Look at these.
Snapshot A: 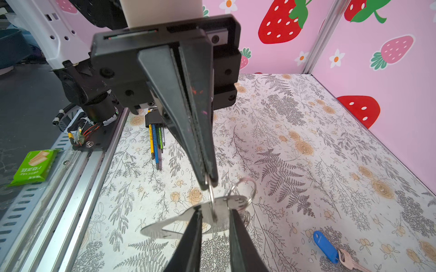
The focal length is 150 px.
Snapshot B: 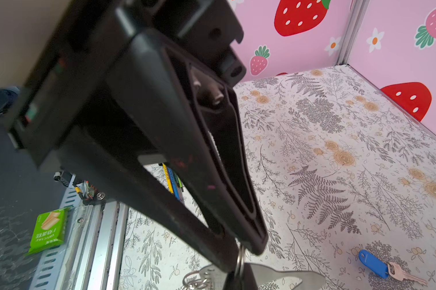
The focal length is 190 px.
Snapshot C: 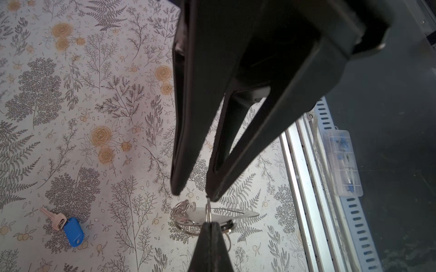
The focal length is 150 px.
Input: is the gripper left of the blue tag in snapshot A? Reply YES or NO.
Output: YES
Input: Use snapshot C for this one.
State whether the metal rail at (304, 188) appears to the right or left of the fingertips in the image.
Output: right
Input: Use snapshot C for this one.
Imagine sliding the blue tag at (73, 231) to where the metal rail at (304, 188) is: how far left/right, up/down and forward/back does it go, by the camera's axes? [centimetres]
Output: 41.4 cm to the right / 5.0 cm up / 5.8 cm forward
